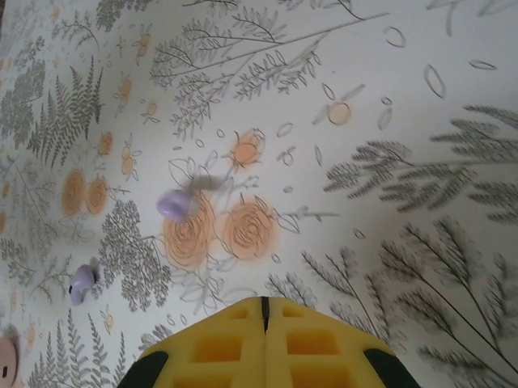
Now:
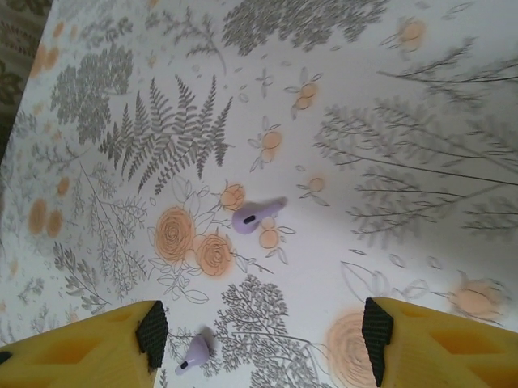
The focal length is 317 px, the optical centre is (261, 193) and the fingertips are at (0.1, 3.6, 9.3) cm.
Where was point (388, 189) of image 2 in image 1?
[192, 91]
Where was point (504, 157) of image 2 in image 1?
[254, 33]
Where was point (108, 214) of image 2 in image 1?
[33, 197]
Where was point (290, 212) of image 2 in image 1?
[138, 138]
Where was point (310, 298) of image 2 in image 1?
[152, 200]
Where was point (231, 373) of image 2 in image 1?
[109, 288]
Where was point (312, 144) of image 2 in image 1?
[148, 78]
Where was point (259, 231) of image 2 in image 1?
[121, 162]
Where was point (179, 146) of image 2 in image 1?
[74, 120]
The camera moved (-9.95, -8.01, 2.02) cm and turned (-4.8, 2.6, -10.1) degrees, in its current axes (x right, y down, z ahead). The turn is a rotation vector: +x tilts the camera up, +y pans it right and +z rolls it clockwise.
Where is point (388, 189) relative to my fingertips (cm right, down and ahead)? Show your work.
In image 1: (192, 91)
Lens distortion: small
With the camera's turn undone = (192, 91) rotated by (4.8, -2.6, 10.1) degrees = (197, 47)
Parallax in x = 197 - 388 = -191 px
Pixels from centre = 197 - 261 = -64 px
Depth = (focal length · move right - pixels from centre · move ahead) / parallax = (317 · (-9.95) - (-64) · 2.02) / (-191) = (-3154.15 - (-129.28)) / (-191) = -3024.87 / (-191) = 15.8 cm
Right of the camera = (x - centre x) · depth / focal length = (388 - 261) · 15.8 / 317 = 6.3 cm
Down from the camera = (y - centre y) · depth / focal length = (189 - 193) · 15.8 / 317 = -0.2 cm
Offset = (right, down, depth) - fingertips = (6.3, -0.2, 15.8) - (0.1, 3.6, 9.3) = (6.2, -3.8, 6.5) cm
Is that point where the fingertips would close? no
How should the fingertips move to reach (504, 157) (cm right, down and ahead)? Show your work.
In image 1: (254, 33)
Lens distortion: small
With the camera's turn undone = (254, 33) rotated by (4.8, -2.6, 10.1) degrees = (271, -2)
Parallax in x = 271 - 504 = -233 px
Pixels from centre = 271 - 261 = 10 px
Depth = (focal length · move right - pixels from centre · move ahead) / parallax = (317 · (-9.95) - 10 · 2.02) / (-233) = (-3154.15 - 20.2) / (-233) = -3174.35 / (-233) = 13.6 cm
Right of the camera ≈ 10.6 cm
Down from the camera ≈ -1.6 cm
Offset = (right, down, depth) - fingertips = (10.6, -1.6, 13.6) - (0.1, 3.6, 9.3) = (10.5, -5.2, 4.3) cm
Is that point where the fingertips would close? no
